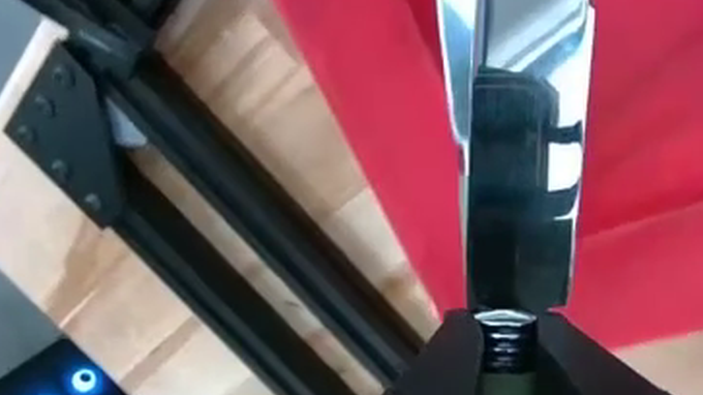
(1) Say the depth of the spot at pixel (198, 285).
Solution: 30.1 cm
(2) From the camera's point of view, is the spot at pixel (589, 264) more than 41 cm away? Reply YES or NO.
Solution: NO
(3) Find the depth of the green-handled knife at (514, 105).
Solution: 9.7 cm
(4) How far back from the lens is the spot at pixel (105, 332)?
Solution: 37.3 cm
